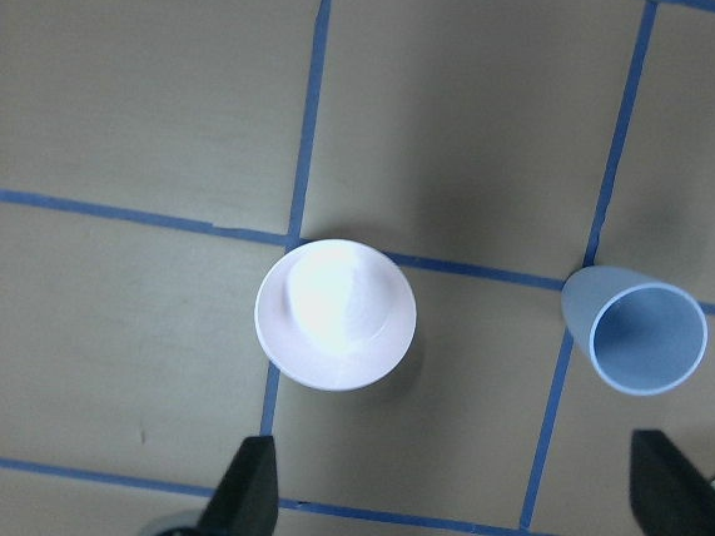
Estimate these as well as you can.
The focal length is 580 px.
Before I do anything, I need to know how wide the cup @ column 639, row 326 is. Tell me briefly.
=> I'd estimate 0.102 meters.
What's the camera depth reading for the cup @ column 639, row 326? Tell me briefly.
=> The camera is 0.447 meters from the cup @ column 639, row 326.
